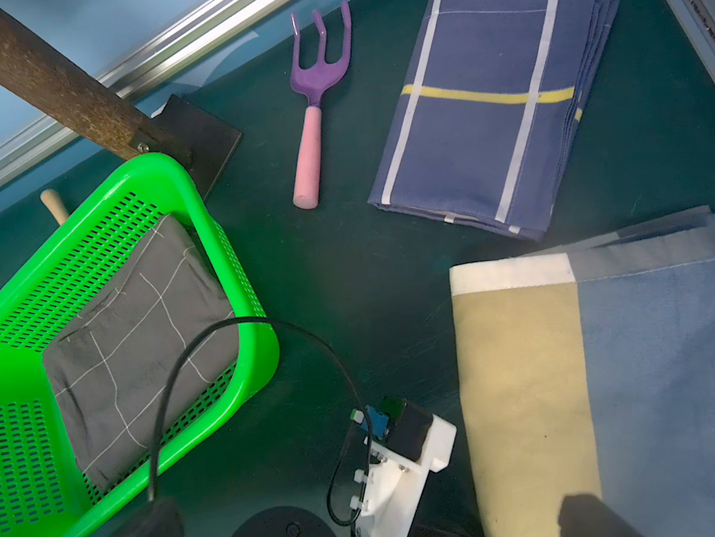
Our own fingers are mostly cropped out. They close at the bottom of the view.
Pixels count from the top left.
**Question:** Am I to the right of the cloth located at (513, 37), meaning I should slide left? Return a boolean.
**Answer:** False

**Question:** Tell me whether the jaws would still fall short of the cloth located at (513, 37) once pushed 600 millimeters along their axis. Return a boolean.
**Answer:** False

